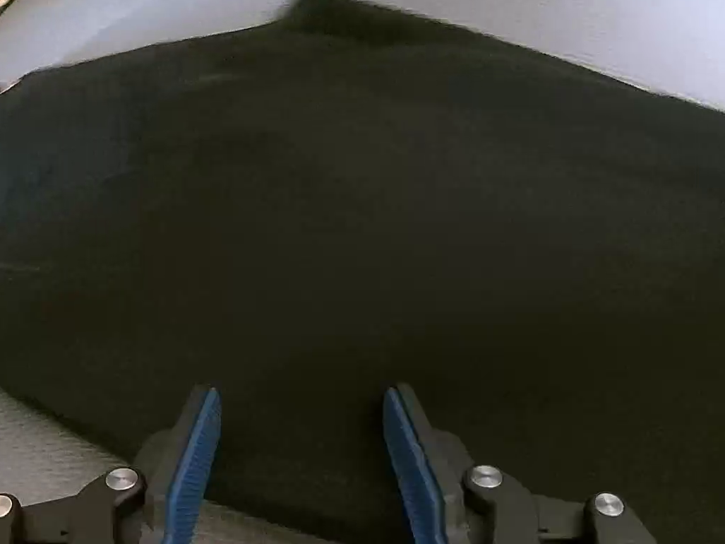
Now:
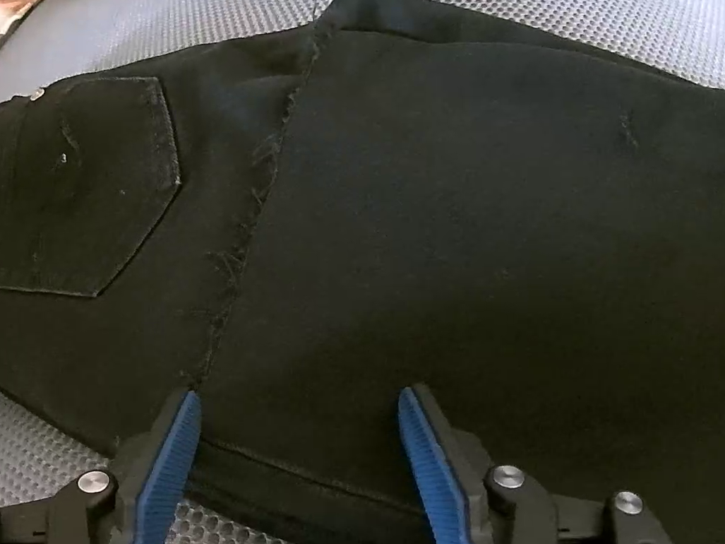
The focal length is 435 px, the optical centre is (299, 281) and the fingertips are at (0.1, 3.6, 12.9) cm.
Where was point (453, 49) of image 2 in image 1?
[402, 49]
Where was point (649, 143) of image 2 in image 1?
[598, 147]
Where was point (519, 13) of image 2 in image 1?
[479, 20]
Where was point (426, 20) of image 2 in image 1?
[376, 25]
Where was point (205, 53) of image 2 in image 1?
[171, 49]
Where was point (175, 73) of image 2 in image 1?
[143, 67]
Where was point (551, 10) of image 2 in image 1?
[513, 19]
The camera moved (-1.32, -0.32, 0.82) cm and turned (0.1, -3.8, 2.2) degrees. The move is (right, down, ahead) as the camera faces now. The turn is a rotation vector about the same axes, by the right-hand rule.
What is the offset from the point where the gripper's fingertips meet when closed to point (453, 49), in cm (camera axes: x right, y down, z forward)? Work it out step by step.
Match in image 1: (402, 49)
Lens distortion: too large to triangulate
Depth: about 15.5 cm
Right of the camera: about 6.4 cm
Down from the camera: about -9.7 cm
From the fingertips = (right, down, depth) - fingertips = (6.4, -9.7, 15.5) - (0.1, 3.6, 12.9) = (6.3, -13.3, 2.6) cm
Between the fingers? no
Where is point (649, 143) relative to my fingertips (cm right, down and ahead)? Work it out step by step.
Match in image 1: (598, 147)
Lens distortion: too large to triangulate
Depth: about 11.7 cm
Right of the camera: about 13.1 cm
Down from the camera: about -5.1 cm
From the fingertips = (right, down, depth) - fingertips = (13.1, -5.1, 11.7) - (0.1, 3.6, 12.9) = (13.0, -8.7, -1.2) cm
Between the fingers? no
